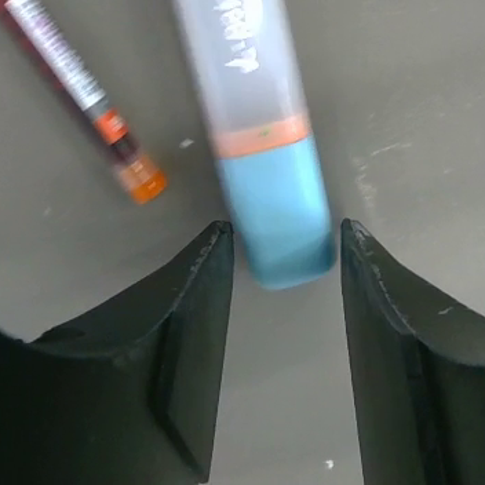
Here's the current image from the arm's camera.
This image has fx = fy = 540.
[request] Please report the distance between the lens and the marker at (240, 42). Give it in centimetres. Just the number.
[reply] 11.6
